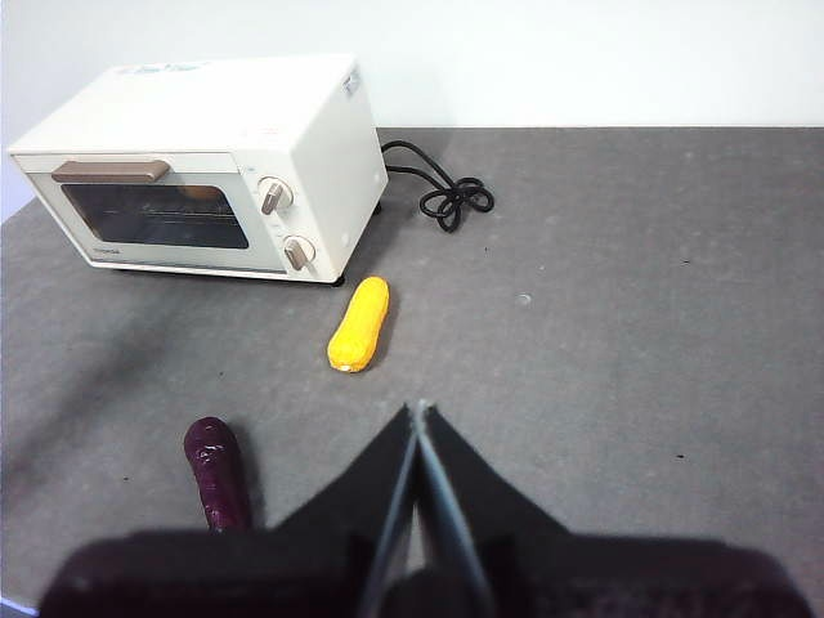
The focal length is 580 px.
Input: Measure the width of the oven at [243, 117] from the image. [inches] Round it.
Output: I'd estimate 10 in.
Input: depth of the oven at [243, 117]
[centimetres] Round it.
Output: The camera is 61 cm from the oven at [243, 117].
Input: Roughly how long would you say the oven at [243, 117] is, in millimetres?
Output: That's around 421 mm.
